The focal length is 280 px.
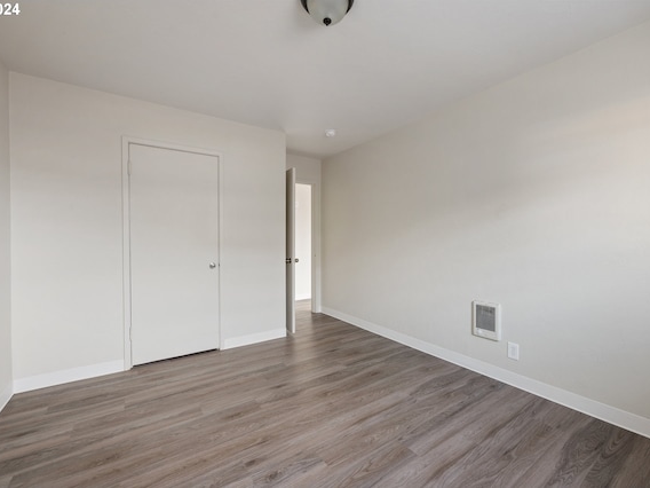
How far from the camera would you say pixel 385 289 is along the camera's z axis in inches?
144

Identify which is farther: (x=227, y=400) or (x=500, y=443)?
(x=227, y=400)

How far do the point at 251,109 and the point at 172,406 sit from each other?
109 inches

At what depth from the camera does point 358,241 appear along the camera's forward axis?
410 centimetres

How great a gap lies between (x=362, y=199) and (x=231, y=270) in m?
1.99

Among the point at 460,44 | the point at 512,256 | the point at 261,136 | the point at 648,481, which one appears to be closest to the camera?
the point at 648,481

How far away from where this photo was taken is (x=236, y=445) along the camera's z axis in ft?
5.73

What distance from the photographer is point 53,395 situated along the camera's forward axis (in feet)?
7.68

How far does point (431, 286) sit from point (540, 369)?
1.15m

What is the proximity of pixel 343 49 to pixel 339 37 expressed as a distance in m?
0.13

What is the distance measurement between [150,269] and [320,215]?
2.69 m

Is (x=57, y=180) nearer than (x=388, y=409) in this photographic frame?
No

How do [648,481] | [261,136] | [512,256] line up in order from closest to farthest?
[648,481]
[512,256]
[261,136]

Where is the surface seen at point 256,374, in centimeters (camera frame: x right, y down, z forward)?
(-63, 121, 267)

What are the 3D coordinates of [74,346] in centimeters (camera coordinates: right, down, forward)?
(-219, 90, 257)

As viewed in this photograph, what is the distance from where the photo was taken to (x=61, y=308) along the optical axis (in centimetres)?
251

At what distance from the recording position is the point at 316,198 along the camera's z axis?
482 centimetres

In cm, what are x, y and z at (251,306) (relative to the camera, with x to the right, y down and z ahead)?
(-88, 75, 346)

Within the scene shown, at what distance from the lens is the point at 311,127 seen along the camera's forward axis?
343cm

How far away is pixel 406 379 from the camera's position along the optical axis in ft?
8.27

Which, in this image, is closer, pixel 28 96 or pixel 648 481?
pixel 648 481

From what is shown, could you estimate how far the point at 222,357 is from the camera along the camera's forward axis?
305 centimetres

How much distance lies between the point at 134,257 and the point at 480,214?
3.32 m
